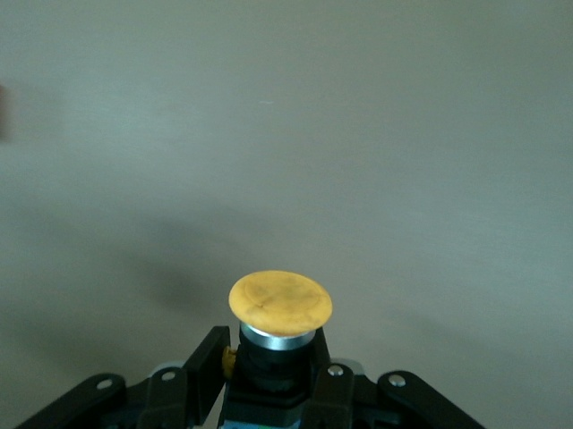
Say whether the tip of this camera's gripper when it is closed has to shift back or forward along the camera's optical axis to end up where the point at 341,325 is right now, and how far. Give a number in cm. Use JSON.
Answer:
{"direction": "forward", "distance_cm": 16.1}

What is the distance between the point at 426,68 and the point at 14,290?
47.5 cm

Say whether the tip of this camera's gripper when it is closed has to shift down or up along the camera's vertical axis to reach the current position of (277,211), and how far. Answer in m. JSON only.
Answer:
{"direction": "up", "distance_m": 0.064}

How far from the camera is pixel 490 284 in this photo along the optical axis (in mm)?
308

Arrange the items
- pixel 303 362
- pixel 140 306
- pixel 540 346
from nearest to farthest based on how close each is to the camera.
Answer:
pixel 303 362 → pixel 540 346 → pixel 140 306

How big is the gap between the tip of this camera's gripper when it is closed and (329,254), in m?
0.173

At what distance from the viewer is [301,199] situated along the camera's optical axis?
33.3 cm

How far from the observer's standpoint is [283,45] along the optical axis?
337 millimetres

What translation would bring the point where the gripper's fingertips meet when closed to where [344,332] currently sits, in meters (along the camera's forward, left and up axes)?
(0.160, -0.063, -0.049)

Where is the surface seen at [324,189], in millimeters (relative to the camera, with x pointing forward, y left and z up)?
(330, -34, 25)

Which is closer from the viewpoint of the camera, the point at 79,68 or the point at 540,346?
the point at 540,346

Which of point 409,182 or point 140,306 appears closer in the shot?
point 409,182

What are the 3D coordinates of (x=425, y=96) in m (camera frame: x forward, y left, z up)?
(0.320, -0.127, 0.111)

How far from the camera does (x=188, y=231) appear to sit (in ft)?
1.129

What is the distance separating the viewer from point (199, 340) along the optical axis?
34.0 cm

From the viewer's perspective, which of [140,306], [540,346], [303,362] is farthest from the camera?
[140,306]

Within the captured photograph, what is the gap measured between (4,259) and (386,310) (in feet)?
1.308

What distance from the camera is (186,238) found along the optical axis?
34.4 centimetres

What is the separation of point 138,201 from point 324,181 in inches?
7.43

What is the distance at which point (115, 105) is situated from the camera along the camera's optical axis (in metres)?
0.356

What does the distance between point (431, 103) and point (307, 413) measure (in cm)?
30.6

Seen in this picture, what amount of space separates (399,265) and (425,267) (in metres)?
0.023

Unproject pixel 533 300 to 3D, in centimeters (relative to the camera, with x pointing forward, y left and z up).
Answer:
(30.2, -21.6, -7.5)

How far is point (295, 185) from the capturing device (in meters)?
0.333

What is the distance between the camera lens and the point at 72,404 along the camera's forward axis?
100 mm

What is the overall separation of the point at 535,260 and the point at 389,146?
0.164 metres

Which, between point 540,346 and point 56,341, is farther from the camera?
point 56,341
